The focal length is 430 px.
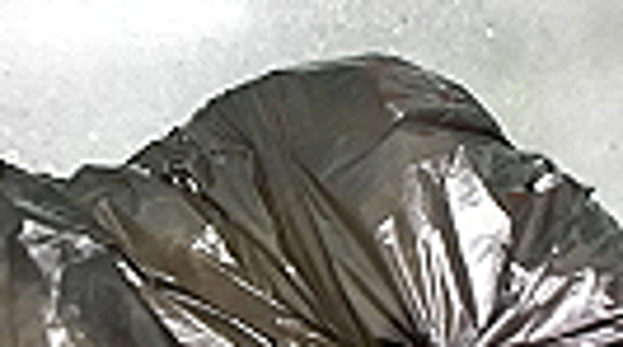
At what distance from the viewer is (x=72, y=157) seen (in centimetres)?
61.6

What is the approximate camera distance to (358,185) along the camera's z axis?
129 mm

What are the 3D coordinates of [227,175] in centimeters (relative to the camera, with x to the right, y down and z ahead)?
(-2.9, 0.1, 14.9)

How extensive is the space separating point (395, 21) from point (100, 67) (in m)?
0.59

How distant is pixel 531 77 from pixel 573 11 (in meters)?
0.31

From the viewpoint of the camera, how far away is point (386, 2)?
0.91 m

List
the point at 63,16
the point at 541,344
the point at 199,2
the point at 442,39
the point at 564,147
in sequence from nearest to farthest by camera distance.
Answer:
1. the point at 541,344
2. the point at 63,16
3. the point at 199,2
4. the point at 442,39
5. the point at 564,147

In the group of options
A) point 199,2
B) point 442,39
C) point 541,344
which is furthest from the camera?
point 442,39

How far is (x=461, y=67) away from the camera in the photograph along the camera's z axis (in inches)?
39.72

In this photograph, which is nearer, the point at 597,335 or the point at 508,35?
the point at 597,335

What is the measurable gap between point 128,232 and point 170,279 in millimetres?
23

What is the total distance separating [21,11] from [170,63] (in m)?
0.21

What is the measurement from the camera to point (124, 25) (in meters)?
0.66

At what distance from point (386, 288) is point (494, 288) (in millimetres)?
31

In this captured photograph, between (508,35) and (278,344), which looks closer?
(278,344)

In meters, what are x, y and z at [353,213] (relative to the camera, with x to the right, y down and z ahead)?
(0.012, 0.012, 0.125)

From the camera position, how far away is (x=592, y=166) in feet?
4.05

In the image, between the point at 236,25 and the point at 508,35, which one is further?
the point at 508,35

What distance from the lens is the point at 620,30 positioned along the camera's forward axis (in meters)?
1.37

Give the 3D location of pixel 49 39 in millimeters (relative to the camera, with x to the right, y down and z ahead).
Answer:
(-375, -191, 613)

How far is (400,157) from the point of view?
0.428 feet

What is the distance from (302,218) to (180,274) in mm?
42

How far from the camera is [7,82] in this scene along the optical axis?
1.921ft
